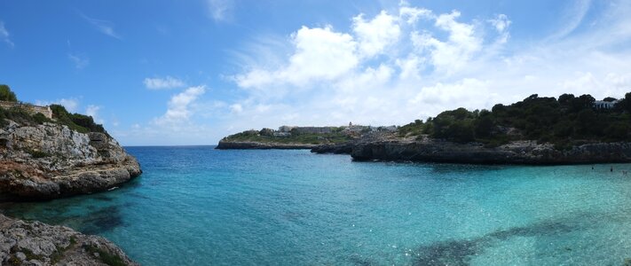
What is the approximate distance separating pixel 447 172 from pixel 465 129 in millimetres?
26736

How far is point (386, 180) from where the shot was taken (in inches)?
1658

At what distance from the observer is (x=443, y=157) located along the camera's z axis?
6912 centimetres

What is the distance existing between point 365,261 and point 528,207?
51.0 ft

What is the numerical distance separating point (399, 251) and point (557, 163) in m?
54.1

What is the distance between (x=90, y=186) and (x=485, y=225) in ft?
110

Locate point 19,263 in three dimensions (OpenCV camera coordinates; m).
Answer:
(-7.55, 3.33, 9.20)

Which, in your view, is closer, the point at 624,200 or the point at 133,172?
the point at 624,200

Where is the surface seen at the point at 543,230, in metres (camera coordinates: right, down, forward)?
(11.77, 5.01, 18.64)

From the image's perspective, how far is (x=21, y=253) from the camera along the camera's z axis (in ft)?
31.7

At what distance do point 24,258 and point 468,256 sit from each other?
1528 centimetres

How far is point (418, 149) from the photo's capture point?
242 feet

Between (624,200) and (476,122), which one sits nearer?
(624,200)

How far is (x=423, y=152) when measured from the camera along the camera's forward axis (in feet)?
237

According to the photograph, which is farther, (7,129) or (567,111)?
(567,111)

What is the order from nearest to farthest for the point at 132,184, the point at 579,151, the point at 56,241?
the point at 56,241 < the point at 132,184 < the point at 579,151

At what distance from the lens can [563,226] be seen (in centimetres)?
1909

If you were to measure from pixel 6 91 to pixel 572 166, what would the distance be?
80632 millimetres

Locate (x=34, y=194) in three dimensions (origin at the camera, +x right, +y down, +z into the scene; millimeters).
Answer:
(-22317, 4893, 28656)

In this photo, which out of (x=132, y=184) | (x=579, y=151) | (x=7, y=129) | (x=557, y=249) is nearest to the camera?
(x=557, y=249)

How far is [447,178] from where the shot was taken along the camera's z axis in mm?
42219

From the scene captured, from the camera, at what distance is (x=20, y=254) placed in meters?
9.56

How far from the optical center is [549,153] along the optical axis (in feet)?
192
